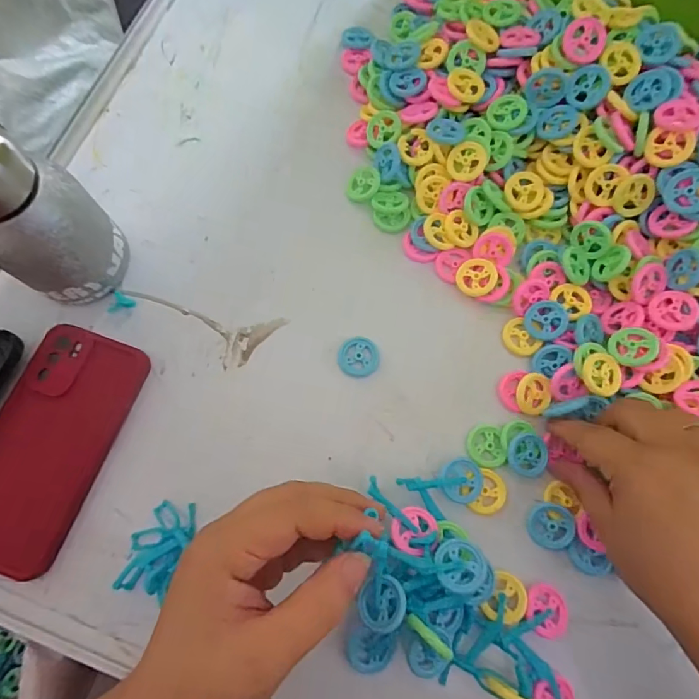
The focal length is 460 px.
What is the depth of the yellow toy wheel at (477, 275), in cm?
34.6
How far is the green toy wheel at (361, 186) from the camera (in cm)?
37.0
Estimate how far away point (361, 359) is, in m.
0.334
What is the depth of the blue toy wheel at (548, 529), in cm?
30.4
